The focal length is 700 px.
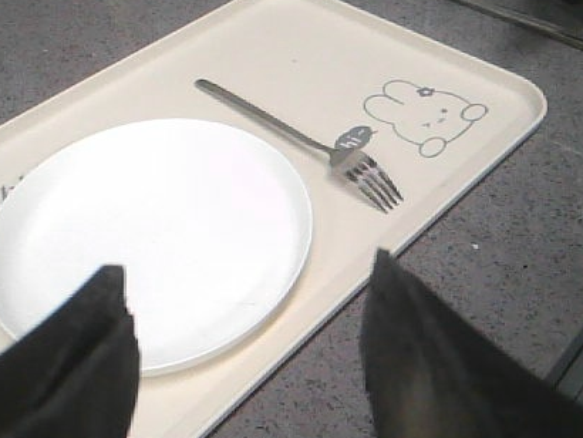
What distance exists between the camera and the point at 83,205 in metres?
0.421

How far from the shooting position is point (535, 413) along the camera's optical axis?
0.256ft

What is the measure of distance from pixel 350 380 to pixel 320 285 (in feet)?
0.182

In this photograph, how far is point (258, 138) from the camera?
0.428 meters

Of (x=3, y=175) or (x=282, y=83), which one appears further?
(x=282, y=83)

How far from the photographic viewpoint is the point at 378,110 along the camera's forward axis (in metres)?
0.474

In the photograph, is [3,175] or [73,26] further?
[73,26]

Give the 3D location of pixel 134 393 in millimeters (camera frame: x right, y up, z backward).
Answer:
(-26, -28, -117)

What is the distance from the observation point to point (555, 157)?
17.26 inches

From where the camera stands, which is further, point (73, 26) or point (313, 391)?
point (73, 26)

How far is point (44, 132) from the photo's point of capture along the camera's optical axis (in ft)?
1.558

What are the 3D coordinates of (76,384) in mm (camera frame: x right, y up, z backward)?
(-26, -20, -86)

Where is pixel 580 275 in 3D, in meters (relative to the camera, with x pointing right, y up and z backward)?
(0.150, -0.028, -0.379)

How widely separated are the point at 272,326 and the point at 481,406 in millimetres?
286

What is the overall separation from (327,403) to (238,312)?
65 mm

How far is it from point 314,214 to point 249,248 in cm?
4.7

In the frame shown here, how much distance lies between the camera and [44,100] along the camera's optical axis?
0.506 meters

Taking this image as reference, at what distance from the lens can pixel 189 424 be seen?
329mm

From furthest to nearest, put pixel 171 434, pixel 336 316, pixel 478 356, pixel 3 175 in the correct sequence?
pixel 3 175
pixel 336 316
pixel 171 434
pixel 478 356

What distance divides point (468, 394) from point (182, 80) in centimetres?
45.6

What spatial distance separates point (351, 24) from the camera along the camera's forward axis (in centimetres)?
54.8

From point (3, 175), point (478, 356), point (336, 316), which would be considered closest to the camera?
point (478, 356)
